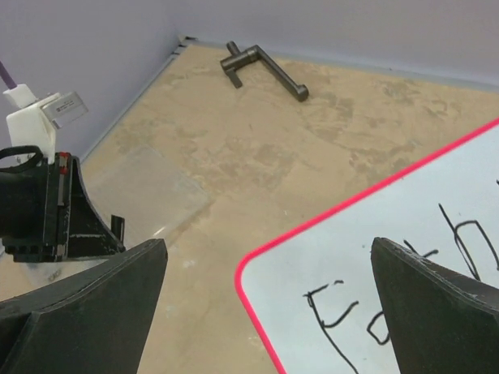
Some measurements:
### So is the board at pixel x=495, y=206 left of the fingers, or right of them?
right

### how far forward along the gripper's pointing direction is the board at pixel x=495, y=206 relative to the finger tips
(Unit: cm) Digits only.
11.9

